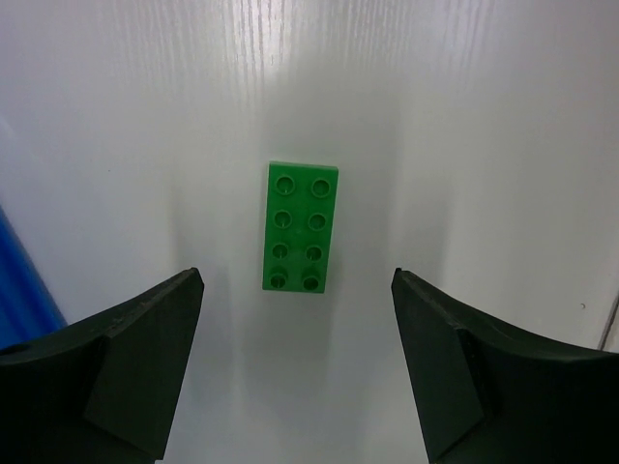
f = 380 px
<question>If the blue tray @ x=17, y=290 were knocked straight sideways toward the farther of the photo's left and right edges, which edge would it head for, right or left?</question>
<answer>right</answer>
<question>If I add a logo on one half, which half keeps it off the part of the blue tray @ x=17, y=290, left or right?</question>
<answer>right</answer>
